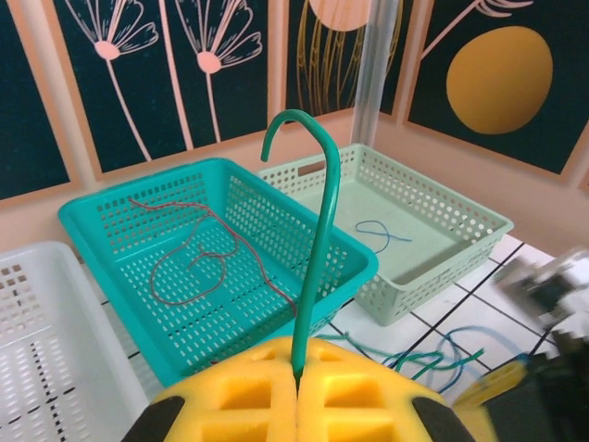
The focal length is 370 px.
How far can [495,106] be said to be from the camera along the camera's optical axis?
2.151 ft

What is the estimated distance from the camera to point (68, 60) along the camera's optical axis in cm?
44.7

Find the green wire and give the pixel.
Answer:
[326, 211]

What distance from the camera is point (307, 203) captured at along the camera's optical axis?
69.7 centimetres

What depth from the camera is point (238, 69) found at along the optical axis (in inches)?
23.88

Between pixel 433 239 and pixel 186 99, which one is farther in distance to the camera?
pixel 433 239

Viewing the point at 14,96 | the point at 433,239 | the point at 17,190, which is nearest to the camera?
the point at 14,96

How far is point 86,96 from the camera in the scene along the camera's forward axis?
1.570ft

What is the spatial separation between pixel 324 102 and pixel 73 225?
53.4 cm

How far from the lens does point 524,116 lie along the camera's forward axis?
0.62 m

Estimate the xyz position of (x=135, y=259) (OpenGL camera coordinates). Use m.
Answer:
(-0.239, -0.058, -0.547)

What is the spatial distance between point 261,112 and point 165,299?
0.38 m

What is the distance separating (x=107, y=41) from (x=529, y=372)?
561 millimetres

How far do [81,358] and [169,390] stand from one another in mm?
385

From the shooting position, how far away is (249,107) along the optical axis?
0.66 m

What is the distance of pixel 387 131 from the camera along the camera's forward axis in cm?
84.9

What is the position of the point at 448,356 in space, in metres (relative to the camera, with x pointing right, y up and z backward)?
(0.186, -0.163, -0.439)

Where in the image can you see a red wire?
(197, 268)

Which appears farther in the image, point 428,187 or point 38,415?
point 428,187
